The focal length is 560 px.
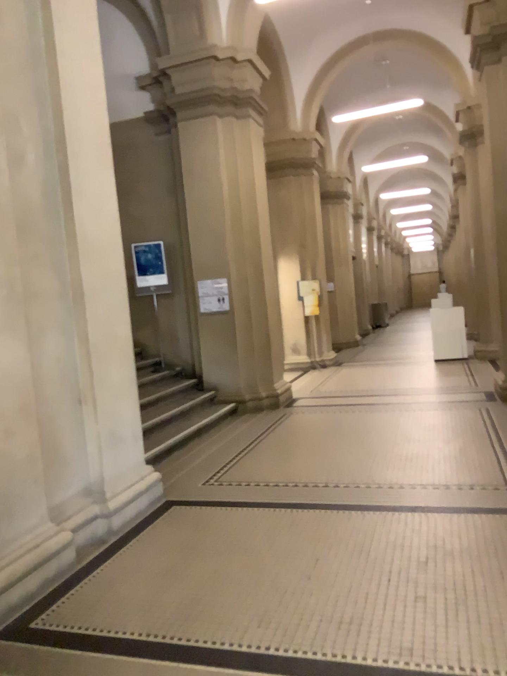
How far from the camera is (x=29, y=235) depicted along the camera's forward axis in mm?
3297

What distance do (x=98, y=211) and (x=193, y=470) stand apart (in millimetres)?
2303

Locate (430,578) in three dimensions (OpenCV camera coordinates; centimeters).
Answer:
(87, 120, 276)

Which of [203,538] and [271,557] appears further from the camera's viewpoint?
[203,538]

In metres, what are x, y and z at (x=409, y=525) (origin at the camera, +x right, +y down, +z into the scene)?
(0.95, 1.16, 3.42)

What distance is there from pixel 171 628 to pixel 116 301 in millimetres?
2221

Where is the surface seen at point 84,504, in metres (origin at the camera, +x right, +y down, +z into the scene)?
(-1.08, 1.07, 3.56)

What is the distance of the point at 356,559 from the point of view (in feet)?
9.94

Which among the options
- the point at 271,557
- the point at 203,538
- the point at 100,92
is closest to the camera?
the point at 271,557

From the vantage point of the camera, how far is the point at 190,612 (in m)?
2.66

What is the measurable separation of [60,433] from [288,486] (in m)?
1.76

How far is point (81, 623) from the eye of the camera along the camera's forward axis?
265 centimetres

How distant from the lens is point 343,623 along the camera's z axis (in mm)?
2449

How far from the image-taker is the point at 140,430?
427cm

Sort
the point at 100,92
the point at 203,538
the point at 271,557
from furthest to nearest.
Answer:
the point at 100,92, the point at 203,538, the point at 271,557

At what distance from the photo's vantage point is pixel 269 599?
2717mm

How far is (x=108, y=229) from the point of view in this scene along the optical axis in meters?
3.96

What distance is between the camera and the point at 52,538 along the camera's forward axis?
3148 mm

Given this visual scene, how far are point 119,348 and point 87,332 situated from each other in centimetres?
28

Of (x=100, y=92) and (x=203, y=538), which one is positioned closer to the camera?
(x=203, y=538)

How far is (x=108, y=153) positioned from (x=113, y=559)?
2765 mm

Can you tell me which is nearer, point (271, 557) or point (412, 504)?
point (271, 557)

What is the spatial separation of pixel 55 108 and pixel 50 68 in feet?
0.81
